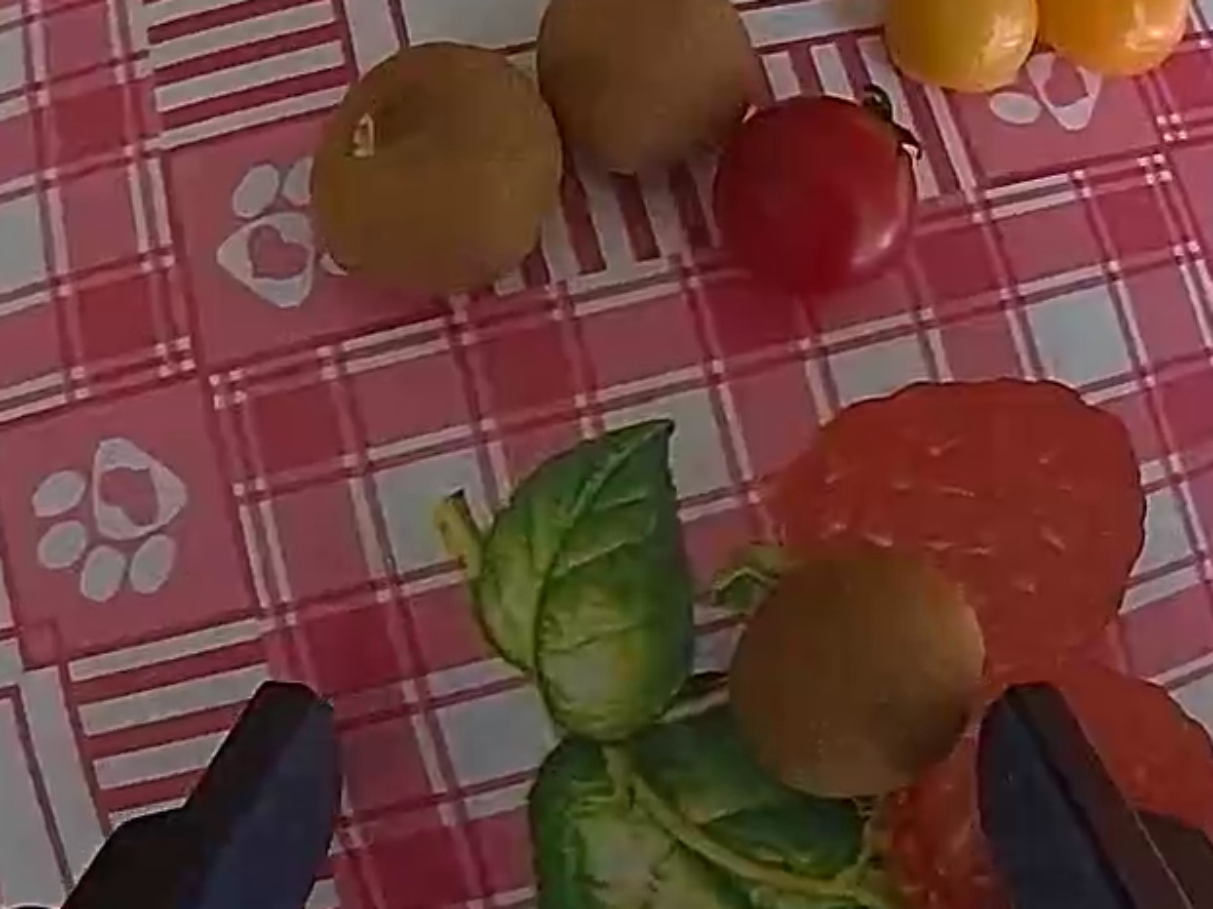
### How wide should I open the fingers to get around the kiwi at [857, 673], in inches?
I'd put it at 1.0 in.

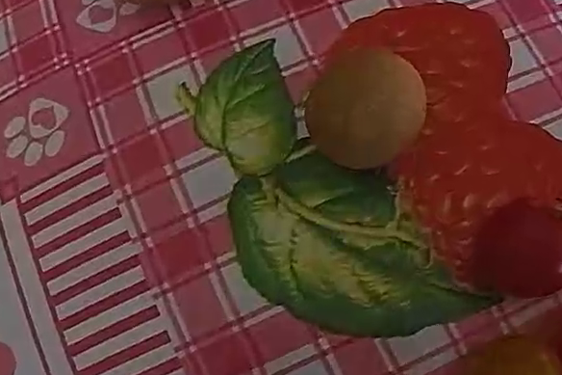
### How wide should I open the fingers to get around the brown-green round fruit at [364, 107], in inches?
I'd put it at 1.0 in.

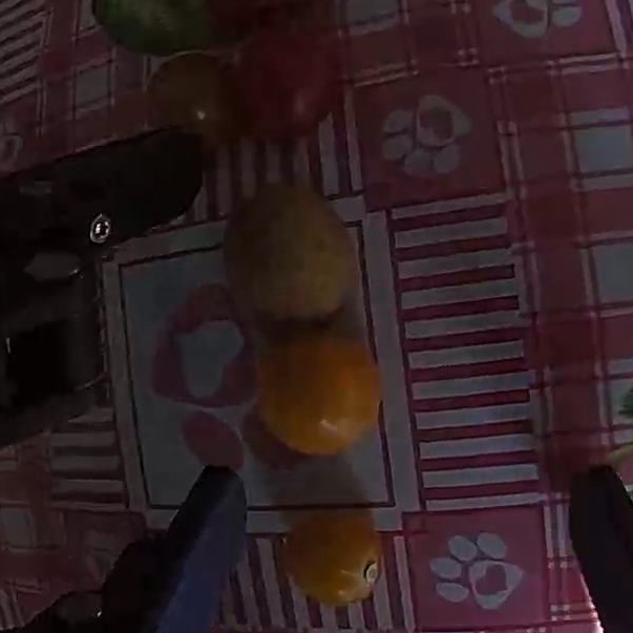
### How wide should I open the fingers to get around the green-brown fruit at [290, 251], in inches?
I'd put it at 1.0 in.

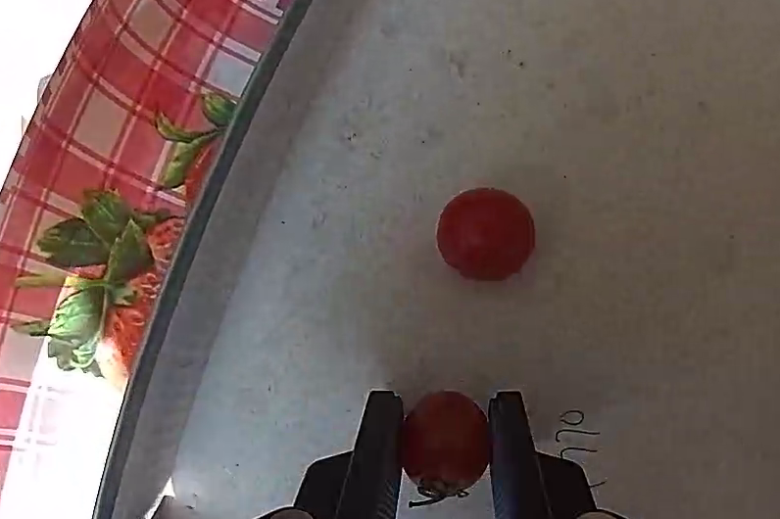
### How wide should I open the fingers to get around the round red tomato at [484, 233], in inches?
I'd put it at 0.8 in.

